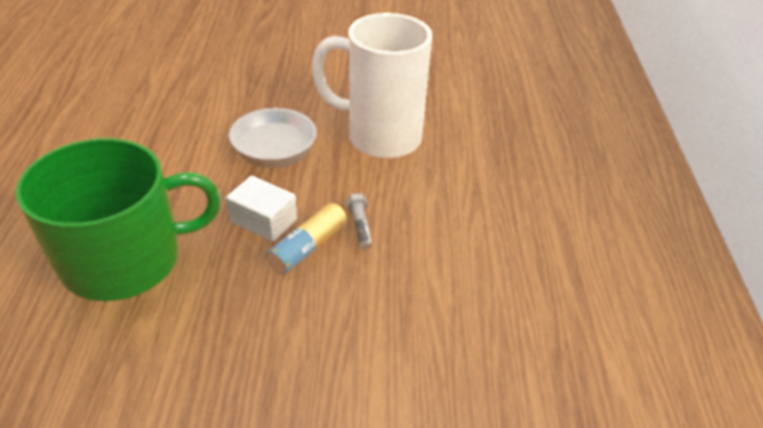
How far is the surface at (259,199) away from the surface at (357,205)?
7.9 cm
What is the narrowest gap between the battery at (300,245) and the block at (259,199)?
1.4 cm
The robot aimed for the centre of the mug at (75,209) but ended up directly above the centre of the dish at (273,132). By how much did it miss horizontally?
17.8 cm
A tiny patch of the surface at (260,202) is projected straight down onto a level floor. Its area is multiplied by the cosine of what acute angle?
1°
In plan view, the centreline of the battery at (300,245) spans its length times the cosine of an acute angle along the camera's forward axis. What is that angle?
35°
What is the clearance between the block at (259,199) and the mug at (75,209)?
1.5 cm
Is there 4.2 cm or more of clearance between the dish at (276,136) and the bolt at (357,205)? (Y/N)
Y
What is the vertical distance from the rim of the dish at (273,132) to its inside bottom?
1.2 cm
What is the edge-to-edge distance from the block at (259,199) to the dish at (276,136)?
3.9 cm
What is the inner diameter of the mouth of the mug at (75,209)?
8.8 cm
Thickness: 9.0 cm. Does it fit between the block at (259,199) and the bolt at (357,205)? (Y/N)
N
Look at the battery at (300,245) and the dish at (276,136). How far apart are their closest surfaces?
7.1 cm
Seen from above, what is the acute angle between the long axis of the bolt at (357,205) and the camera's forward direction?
11°
